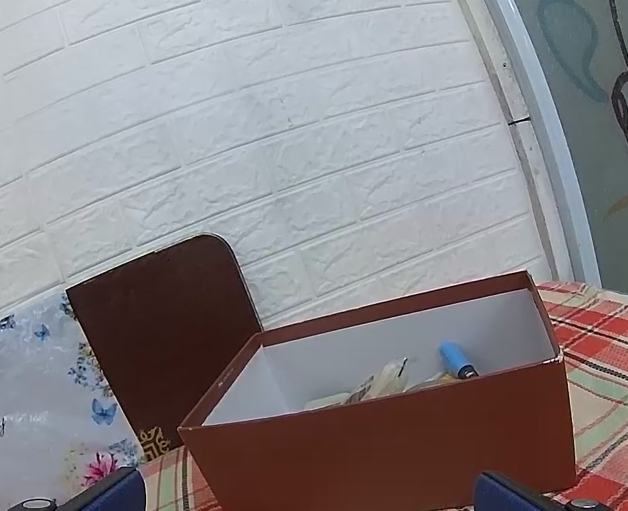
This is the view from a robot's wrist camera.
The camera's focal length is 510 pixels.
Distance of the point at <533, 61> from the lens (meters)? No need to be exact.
Estimated at 0.72m.
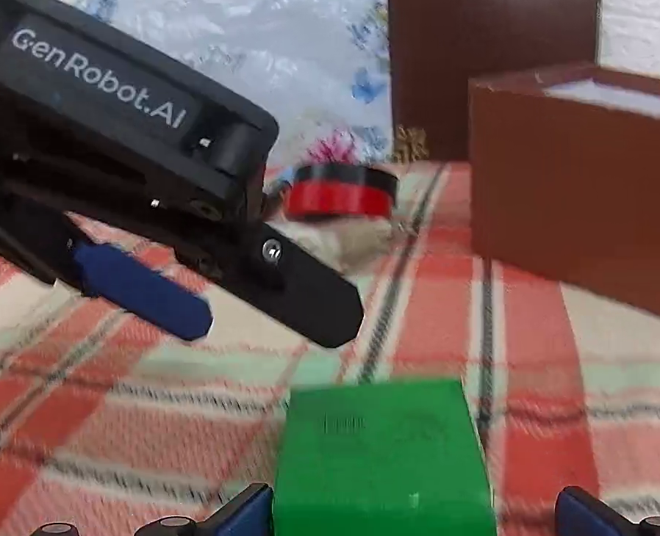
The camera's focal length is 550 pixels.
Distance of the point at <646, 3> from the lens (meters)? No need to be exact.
Estimated at 0.44m.
